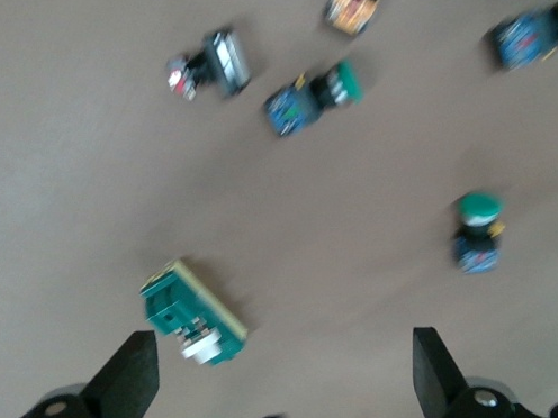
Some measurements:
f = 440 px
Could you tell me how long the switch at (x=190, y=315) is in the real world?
12.3 centimeters

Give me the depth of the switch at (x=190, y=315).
42.5 centimeters

